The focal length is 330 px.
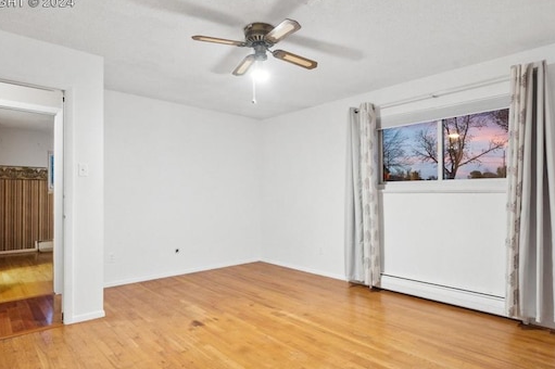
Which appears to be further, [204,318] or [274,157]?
[274,157]

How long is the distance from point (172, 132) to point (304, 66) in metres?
2.91

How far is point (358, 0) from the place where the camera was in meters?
2.35

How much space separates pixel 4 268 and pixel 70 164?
3760 mm

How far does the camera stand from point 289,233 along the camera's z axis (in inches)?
220

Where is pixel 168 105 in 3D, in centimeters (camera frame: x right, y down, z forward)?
(-161, -117, 506)

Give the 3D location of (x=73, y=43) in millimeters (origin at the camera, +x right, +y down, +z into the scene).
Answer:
(-1833, -1259, 3111)

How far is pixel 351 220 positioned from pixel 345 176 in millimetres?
623

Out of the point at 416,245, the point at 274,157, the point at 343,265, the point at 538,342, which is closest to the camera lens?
the point at 538,342

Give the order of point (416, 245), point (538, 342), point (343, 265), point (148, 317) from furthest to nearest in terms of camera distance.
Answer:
point (343, 265)
point (416, 245)
point (148, 317)
point (538, 342)

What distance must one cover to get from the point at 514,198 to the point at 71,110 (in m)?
4.21

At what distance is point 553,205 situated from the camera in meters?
2.74

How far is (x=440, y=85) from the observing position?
3.76m

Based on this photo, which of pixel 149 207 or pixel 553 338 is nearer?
pixel 553 338

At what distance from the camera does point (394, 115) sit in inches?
166

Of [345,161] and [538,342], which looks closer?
[538,342]

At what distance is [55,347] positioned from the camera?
263cm

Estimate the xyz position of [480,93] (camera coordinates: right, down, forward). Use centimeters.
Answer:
(213, -94, 344)

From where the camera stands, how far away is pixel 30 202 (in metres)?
7.20

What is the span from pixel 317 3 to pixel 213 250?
13.5 feet

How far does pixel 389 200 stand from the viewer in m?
4.25

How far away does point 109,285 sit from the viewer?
437 cm

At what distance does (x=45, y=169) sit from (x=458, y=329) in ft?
27.2
